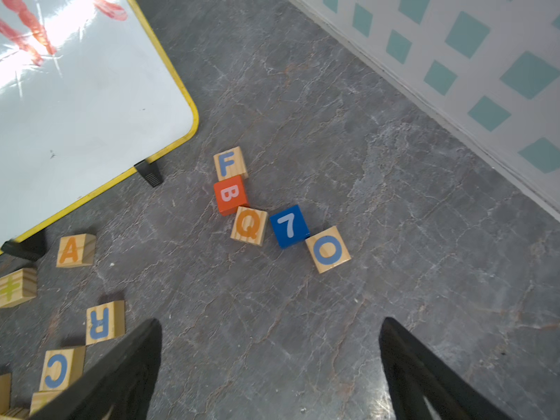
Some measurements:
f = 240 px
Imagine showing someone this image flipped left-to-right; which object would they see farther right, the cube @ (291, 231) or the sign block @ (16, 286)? the sign block
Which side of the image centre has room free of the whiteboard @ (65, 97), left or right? right
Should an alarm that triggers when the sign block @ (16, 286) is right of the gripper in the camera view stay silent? yes
